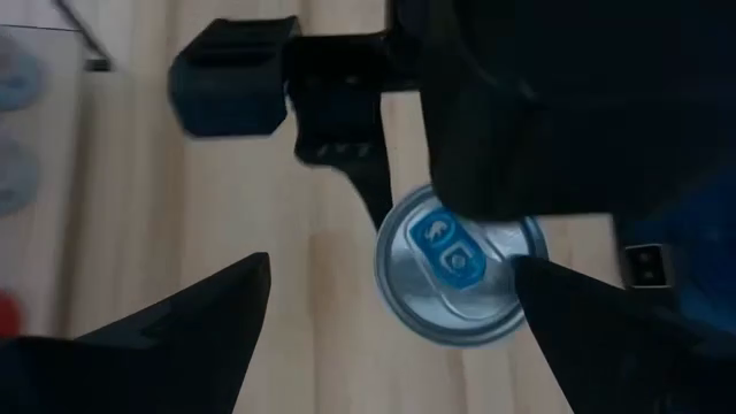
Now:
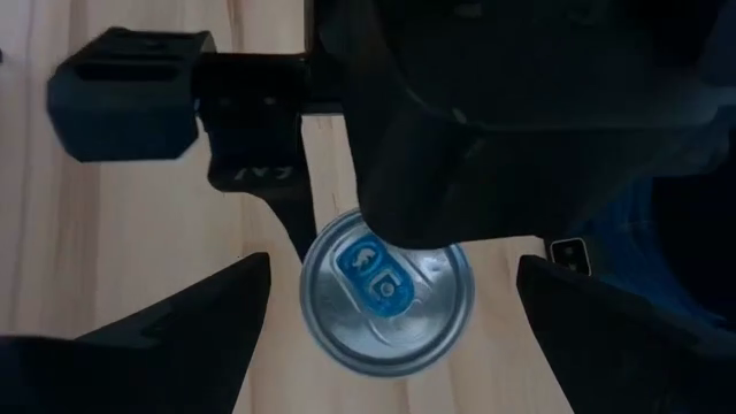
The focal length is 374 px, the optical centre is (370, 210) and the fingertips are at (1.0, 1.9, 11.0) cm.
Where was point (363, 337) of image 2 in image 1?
[435, 307]
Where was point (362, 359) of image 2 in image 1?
[432, 328]
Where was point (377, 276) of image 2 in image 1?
[449, 248]
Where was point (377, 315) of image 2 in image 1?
[448, 286]
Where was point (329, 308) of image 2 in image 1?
[402, 278]
